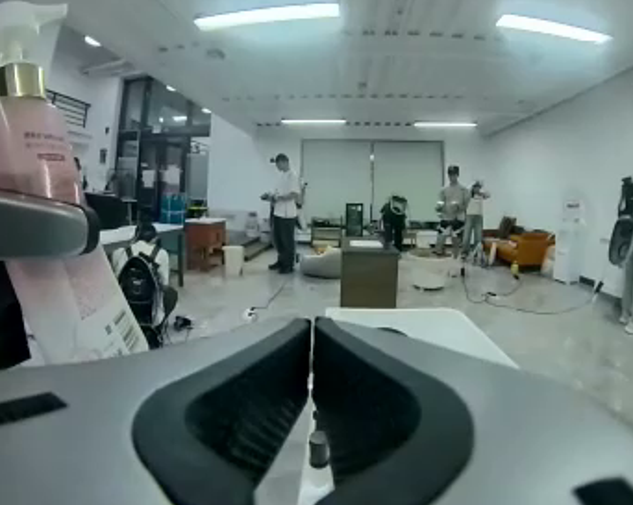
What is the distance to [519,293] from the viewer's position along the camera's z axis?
10.575 ft

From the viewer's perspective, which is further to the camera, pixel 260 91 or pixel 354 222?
pixel 354 222

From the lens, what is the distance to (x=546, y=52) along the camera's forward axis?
2078 mm

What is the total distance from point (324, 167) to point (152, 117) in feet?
15.049

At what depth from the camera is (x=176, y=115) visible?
5724 millimetres

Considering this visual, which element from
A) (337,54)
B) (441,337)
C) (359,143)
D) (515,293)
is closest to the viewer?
(441,337)

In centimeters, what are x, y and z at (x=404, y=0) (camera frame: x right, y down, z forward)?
(77.4, -209.3, 169.9)

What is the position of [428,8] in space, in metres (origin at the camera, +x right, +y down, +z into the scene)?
(1.022, -2.099, 1.760)

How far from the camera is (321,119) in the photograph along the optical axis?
16.579ft

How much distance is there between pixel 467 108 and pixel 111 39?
548.8 cm

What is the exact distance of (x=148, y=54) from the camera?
2.501m

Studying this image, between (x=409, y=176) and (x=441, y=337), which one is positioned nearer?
(x=441, y=337)

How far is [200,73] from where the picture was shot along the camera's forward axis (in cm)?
315.4

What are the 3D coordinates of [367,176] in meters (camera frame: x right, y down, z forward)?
(1.044, -1.517, 5.464)

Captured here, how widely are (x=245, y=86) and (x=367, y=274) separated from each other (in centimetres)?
334.4

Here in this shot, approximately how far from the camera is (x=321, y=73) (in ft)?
10.581

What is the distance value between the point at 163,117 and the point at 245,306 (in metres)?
5.534

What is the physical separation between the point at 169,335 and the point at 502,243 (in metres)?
5.142

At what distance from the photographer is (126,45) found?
2.194m

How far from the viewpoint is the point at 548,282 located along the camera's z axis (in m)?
3.470

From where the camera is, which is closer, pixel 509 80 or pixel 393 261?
pixel 393 261

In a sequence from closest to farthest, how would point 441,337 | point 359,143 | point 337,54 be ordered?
point 441,337 < point 337,54 < point 359,143

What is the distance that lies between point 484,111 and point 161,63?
5.226 m
